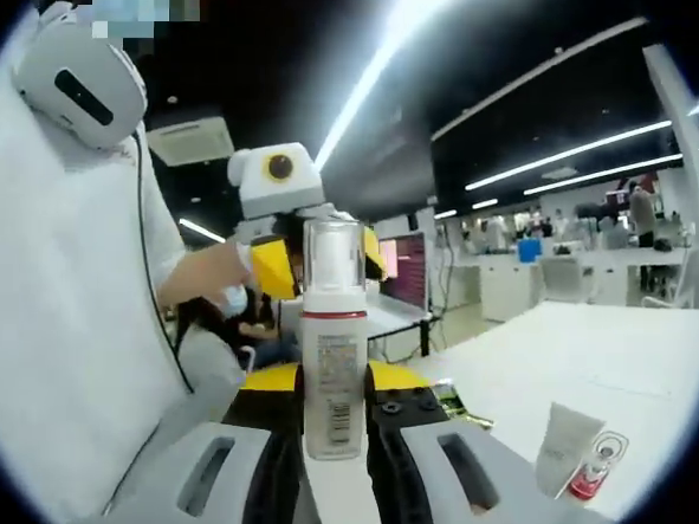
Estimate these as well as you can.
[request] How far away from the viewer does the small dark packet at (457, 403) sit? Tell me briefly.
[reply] Looking through the camera, the small dark packet at (457, 403) is about 43.4 centimeters away.
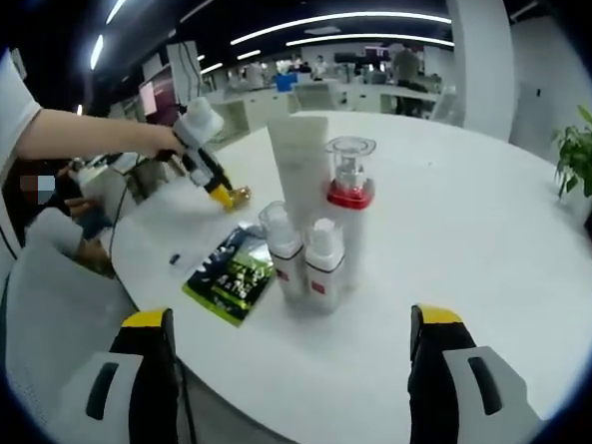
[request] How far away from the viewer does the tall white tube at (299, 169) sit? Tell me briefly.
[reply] Looking through the camera, the tall white tube at (299, 169) is about 18.7 centimeters away.
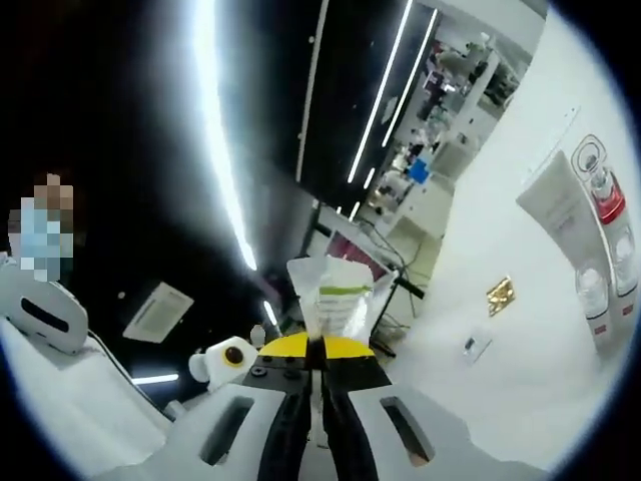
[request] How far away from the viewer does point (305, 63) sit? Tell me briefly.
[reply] Looking through the camera, point (305, 63) is about 207.3 centimeters away.
